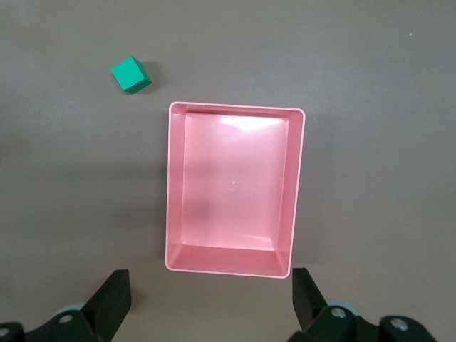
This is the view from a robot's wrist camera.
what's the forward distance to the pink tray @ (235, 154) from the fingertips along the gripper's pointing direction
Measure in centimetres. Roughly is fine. approximately 45 cm
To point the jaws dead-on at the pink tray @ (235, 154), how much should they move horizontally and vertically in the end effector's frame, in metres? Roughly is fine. right by 0.03 m, up by 0.05 m
